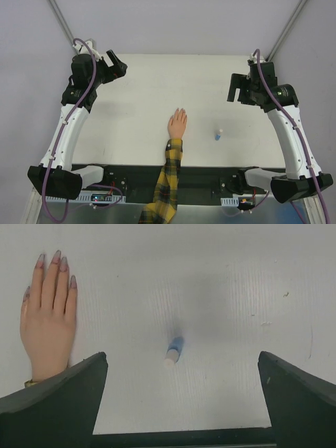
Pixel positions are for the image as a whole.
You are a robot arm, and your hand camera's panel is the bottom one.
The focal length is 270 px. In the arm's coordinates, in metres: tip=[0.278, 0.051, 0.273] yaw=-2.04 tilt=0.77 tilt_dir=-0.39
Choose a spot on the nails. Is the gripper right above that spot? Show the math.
Nails: at (56, 258)
Going straight down, the gripper lands at: (197, 316)
Offset right in the image ≈ -0.212 m
Offset up in the image ≈ 0.090 m
Image right, in the arm's axes = (cos(yaw), sin(yaw)) = (cos(-2.04), sin(-2.04)) = (-0.452, -0.892)
Image up, in the arm's axes = (-sin(yaw), cos(yaw)) = (0.892, -0.452)
Move = offset right × image right + offset up × image up = -0.212 × (-0.452, -0.892) + 0.090 × (0.892, -0.452) = (0.176, 0.148) m
New position = tip + move = (0.278, 0.051) + (0.176, 0.148) = (0.454, 0.199) m
Distance to move = √(0.176² + 0.148²) = 0.230 m
Lined up (within 0.02 m)? 0.230 ≥ 0.02, so no
